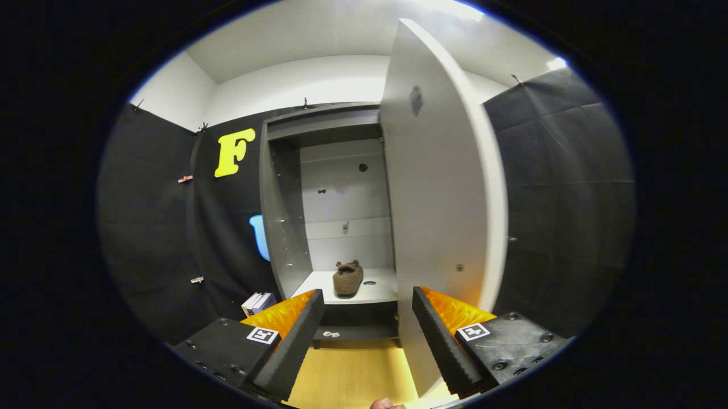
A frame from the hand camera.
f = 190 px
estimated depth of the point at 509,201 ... 80.1cm.
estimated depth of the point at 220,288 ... 74.0cm.
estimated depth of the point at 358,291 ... 51.6cm.
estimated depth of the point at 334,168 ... 72.6cm.
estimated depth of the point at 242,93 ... 85.8cm.
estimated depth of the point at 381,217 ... 72.7cm.
